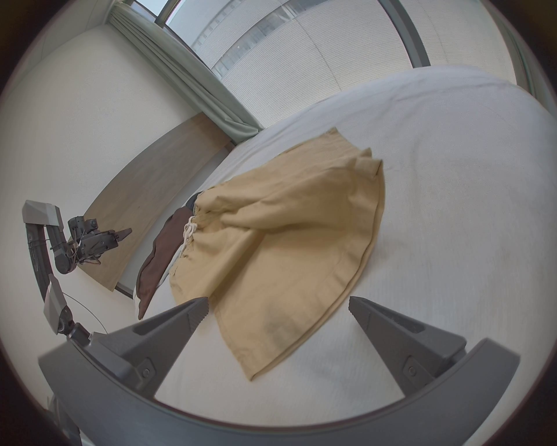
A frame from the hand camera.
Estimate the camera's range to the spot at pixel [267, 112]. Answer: approximately 41.9 inches
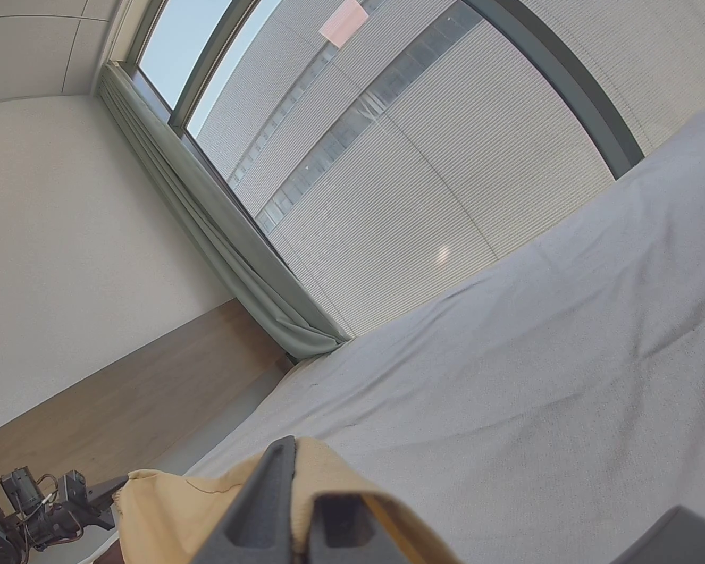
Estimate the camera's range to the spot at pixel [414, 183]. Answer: approximately 40.7 inches
